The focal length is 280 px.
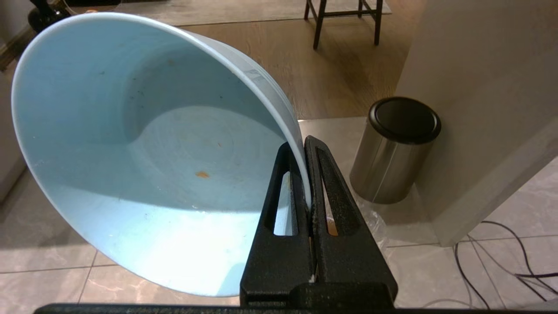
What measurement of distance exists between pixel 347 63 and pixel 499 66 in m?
1.048

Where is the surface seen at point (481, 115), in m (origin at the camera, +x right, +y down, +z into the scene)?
(0.493, -0.108, 0.681)

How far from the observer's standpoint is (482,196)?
0.705 metres

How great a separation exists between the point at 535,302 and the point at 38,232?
5.057 ft

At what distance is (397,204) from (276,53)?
115.0 cm

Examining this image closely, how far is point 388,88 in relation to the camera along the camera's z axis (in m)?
1.440

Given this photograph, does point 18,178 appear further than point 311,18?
No

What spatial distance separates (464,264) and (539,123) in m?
0.498

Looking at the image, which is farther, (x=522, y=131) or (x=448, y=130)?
(x=448, y=130)

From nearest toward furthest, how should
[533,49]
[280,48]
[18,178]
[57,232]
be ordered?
[533,49] < [57,232] < [18,178] < [280,48]

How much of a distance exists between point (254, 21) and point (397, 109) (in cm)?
150.6

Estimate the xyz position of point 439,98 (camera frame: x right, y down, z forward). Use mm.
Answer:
(479, -184, 840)

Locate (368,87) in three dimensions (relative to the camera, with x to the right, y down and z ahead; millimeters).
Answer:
(453, -368, 1443)

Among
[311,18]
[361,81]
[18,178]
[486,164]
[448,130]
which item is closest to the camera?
[486,164]

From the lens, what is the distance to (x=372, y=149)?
85.3 centimetres

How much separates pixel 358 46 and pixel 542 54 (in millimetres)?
1302

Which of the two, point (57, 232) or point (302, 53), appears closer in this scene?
point (57, 232)

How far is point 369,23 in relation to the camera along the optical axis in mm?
1927

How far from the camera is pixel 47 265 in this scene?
87.1 cm

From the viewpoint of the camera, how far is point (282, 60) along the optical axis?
1632mm

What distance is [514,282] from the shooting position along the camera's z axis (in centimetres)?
80.9

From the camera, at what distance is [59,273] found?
2.806ft

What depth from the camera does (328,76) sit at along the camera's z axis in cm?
151.5
